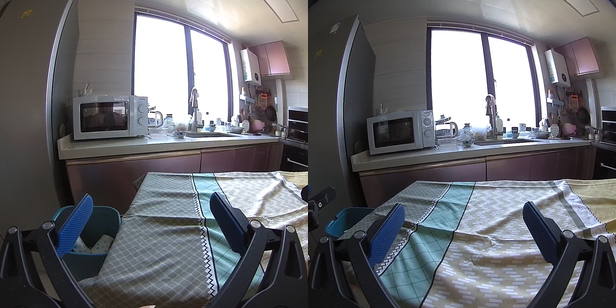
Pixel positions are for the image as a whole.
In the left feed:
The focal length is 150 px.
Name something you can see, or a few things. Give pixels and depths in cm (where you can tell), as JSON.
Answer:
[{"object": "teal plastic trash bin", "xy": [102, 220], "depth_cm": 40.2}, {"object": "white microwave oven", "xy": [107, 117], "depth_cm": 78.7}, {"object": "tall grey refrigerator", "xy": [7, 118]}, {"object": "pale stone countertop", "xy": [172, 144], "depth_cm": 74.8}]

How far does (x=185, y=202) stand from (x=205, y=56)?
1.88 m

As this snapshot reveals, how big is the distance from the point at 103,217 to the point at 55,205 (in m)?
0.29

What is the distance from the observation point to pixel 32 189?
44.0 cm

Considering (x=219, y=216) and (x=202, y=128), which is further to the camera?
(x=202, y=128)

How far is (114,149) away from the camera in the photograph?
639 millimetres

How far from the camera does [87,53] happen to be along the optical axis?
3.011 feet

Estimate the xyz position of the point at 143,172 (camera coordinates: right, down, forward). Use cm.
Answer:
(-5.1, 8.9, 71.3)

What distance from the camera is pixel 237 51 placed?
1.51 metres

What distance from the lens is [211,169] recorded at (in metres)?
0.89

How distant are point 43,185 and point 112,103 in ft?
1.84

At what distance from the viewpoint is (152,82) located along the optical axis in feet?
4.37

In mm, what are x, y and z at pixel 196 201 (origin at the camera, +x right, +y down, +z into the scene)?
(110, 124, 357)

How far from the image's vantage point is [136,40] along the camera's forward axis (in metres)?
1.16

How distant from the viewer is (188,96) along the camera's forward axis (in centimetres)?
150.9

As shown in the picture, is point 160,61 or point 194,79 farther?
point 194,79

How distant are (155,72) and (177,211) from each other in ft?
4.54

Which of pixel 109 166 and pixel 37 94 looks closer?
pixel 37 94
